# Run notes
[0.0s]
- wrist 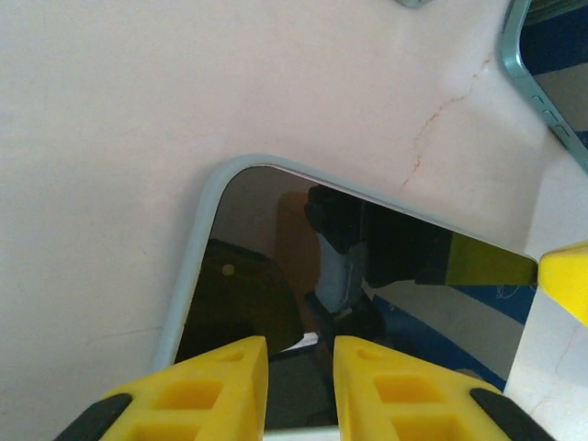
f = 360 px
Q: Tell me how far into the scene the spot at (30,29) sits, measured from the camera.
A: about 7.6 cm
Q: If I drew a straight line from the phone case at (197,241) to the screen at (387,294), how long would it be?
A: about 6.7 cm
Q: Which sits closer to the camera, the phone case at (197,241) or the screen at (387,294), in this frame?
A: the phone case
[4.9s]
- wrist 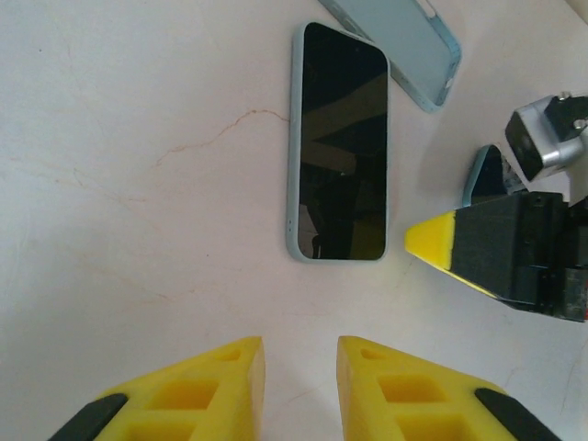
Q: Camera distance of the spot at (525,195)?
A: about 19.7 cm
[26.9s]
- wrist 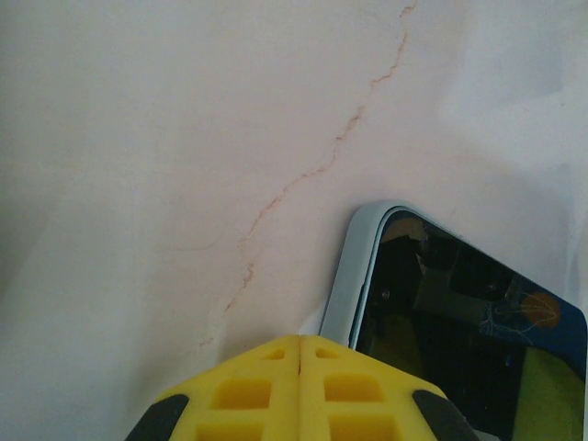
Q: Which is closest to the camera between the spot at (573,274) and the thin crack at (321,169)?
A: the thin crack at (321,169)
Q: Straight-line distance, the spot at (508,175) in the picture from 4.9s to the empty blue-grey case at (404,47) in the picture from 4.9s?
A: about 15.2 cm
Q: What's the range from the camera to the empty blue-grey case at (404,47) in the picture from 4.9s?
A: about 27.8 cm
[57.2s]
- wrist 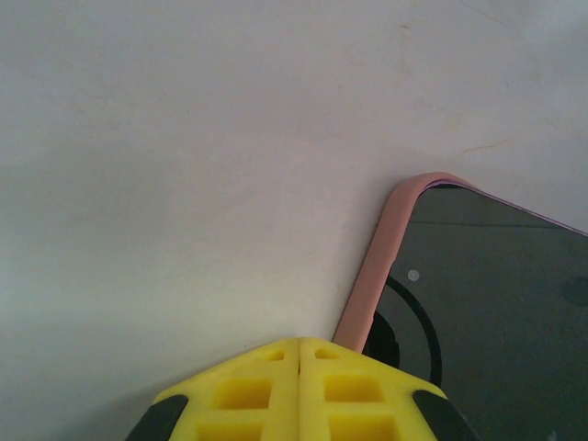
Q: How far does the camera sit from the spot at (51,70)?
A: about 6.5 cm
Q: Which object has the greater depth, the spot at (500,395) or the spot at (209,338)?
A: the spot at (500,395)
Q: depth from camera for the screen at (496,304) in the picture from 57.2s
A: about 11.8 cm
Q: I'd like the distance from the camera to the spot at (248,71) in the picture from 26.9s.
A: about 9.8 cm
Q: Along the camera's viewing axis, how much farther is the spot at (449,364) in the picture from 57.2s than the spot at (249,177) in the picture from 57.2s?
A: about 2.3 cm
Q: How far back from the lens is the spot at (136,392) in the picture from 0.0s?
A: about 6.5 cm
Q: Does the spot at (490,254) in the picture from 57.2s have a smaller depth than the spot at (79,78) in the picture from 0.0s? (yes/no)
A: no
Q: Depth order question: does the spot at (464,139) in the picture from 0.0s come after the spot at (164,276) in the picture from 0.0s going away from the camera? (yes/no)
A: yes
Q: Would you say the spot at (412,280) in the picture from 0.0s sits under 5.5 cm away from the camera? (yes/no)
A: no
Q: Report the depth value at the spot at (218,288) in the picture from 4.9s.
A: about 18.9 cm
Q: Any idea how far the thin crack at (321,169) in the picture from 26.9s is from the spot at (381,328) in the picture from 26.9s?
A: about 5.0 cm
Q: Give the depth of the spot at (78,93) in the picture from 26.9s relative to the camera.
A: about 7.4 cm
